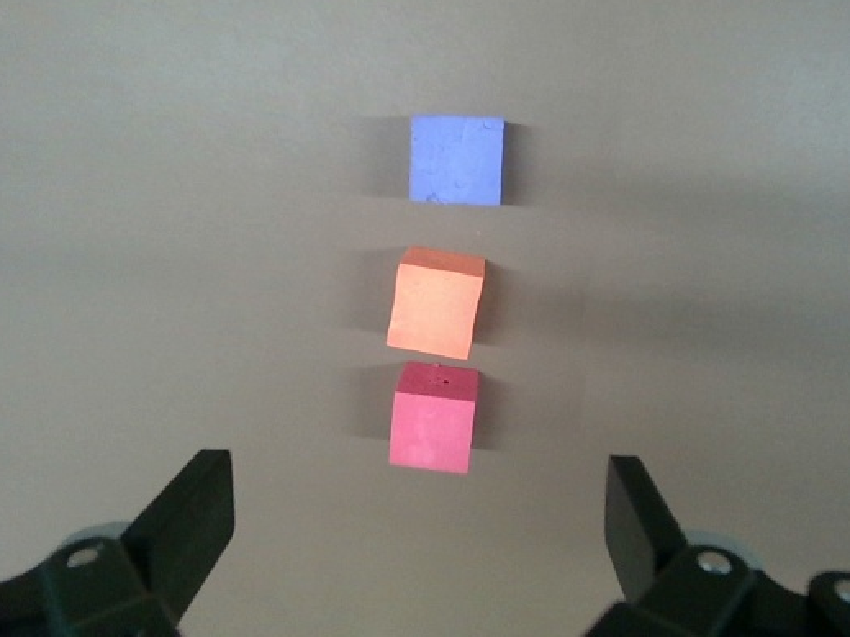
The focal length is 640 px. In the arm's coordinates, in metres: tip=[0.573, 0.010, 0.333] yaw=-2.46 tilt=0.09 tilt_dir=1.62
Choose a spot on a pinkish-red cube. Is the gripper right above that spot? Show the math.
Pinkish-red cube: pixel (434, 400)
Going straight down, the gripper lands at: (466, 275)
Offset right in the image ≈ -0.025 m
Offset up in the image ≈ -0.093 m
Image right, in the arm's axes = (cos(yaw), sin(yaw)) = (cos(-2.46), sin(-2.46)) = (-0.777, -0.630)
Image up, in the arm's axes = (-sin(yaw), cos(yaw)) = (0.630, -0.777)
Move = offset right * image right + offset up * image up = -0.025 * (-0.777, -0.630) + (-0.093) * (0.630, -0.777) = (-0.039, 0.088) m
Target = tip + move = (0.573, 0.010) + (-0.039, 0.088) = (0.534, 0.098) m
Distance to move = sqrt((-0.039)^2 + 0.088^2) = 0.096 m
Lined up (within 0.02 m)? 0.096 >= 0.02, so no
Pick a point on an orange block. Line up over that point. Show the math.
Orange block: pixel (439, 284)
Going straight down, the gripper lands at: (466, 275)
Offset right in the image ≈ -0.019 m
Offset up in the image ≈ -0.005 m
Image right, in the arm's axes = (cos(yaw), sin(yaw)) = (cos(-2.46), sin(-2.46)) = (-0.777, -0.630)
Image up, in the arm's axes = (-sin(yaw), cos(yaw)) = (0.630, -0.777)
Move = offset right * image right + offset up * image up = -0.019 * (-0.777, -0.630) + (-0.005) * (0.630, -0.777) = (0.012, 0.016) m
Target = tip + move = (0.573, 0.010) + (0.012, 0.016) = (0.585, 0.026) m
Distance to move = sqrt(0.012^2 + 0.016^2) = 0.02000 m
Lined up already (within 0.02 m)? 0.02000 >= 0.02, so no
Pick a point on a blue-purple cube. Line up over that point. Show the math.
Blue-purple cube: pixel (457, 149)
Going straight down, the gripper lands at: (466, 275)
Offset right in the image ≈ -0.003 m
Offset up in the image ≈ 0.088 m
Image right, in the arm's axes = (cos(yaw), sin(yaw)) = (cos(-2.46), sin(-2.46)) = (-0.777, -0.630)
Image up, in the arm's axes = (-sin(yaw), cos(yaw)) = (0.630, -0.777)
Move = offset right * image right + offset up * image up = -0.003 * (-0.777, -0.630) + 0.088 * (0.630, -0.777) = (0.058, -0.066) m
Target = tip + move = (0.573, 0.010) + (0.058, -0.066) = (0.631, -0.056) m
Distance to move = sqrt(0.058^2 + (-0.066)^2) = 0.088 m
Lined up already (within 0.02 m)? 0.088 >= 0.02, so no
